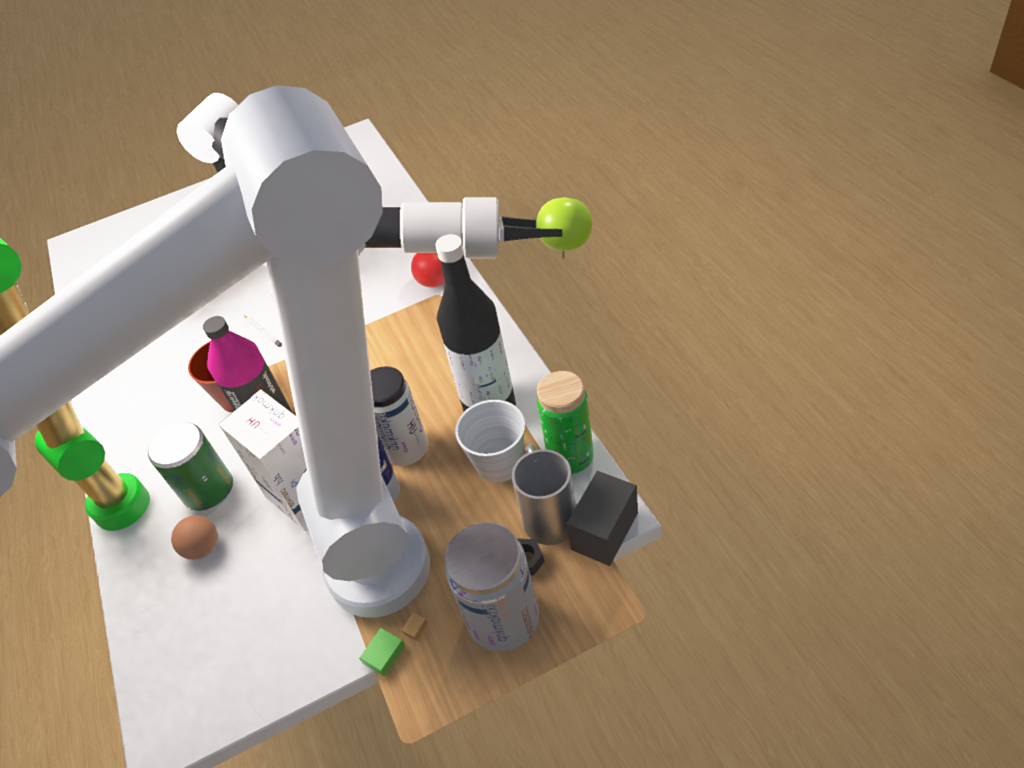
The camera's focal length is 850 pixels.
What's the distance to the bottle seen at column 471, row 332 from the camera position?
104.6 centimeters
Tell me which of the can seen at column 190, row 466 and the surface at column 941, row 65 sits nearer to the lens.
the can seen at column 190, row 466
Depth reading at the box seen at column 603, row 518?
99.3 centimeters
Need depth of the surface at column 167, row 469 from the camera.
108.3 centimeters
Between the surface at column 252, row 390 and the bottle seen at column 471, row 332, what's the distance?
32.2 centimeters
